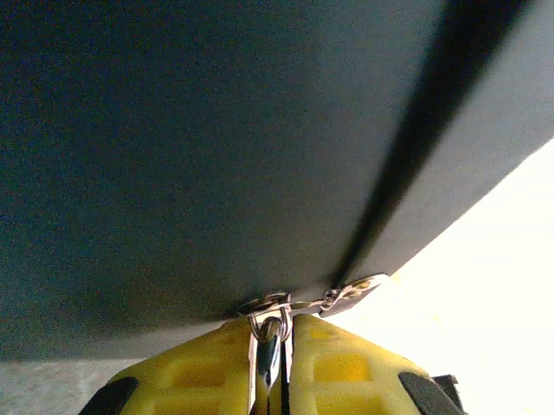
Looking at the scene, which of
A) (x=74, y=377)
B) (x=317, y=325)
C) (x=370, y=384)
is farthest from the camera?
(x=74, y=377)

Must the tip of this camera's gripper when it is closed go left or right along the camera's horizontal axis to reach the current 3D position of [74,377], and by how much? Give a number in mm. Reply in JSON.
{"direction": "left", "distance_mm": 76}

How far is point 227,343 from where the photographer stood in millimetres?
75

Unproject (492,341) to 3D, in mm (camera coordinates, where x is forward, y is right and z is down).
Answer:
(577, 376, 229)

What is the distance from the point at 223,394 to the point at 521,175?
2.637 ft

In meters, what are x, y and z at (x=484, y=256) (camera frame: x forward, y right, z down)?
(0.628, 0.394, 0.089)

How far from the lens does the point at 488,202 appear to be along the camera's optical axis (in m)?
0.662

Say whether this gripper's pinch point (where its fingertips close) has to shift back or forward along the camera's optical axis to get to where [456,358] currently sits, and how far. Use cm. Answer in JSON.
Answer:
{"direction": "forward", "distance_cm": 47.9}

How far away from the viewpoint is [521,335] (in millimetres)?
577

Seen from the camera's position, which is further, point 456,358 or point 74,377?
point 456,358

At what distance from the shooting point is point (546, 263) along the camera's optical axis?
2.016 feet

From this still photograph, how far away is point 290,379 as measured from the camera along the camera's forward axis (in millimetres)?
61

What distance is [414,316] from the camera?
60.1 centimetres

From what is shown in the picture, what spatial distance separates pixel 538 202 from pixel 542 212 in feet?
0.064

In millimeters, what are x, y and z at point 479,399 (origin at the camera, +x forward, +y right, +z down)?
(549, 336, 311)

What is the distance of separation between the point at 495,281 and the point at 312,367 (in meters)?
0.680

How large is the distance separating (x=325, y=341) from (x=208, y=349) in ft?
0.083

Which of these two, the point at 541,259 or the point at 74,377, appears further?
the point at 541,259

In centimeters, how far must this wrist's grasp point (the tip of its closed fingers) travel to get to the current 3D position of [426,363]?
59.2

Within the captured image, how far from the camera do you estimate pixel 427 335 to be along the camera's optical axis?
588 mm

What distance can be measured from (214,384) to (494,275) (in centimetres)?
69.7

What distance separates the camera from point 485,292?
1.987 feet

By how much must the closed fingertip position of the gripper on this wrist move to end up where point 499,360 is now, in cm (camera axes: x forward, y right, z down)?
(47.3, 37.9, 22.1)

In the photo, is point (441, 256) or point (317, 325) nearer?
point (317, 325)

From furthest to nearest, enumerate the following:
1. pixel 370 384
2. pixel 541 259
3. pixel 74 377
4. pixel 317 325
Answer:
1. pixel 541 259
2. pixel 74 377
3. pixel 317 325
4. pixel 370 384

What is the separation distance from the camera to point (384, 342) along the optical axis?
0.589m

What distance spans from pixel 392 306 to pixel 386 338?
0.186 ft
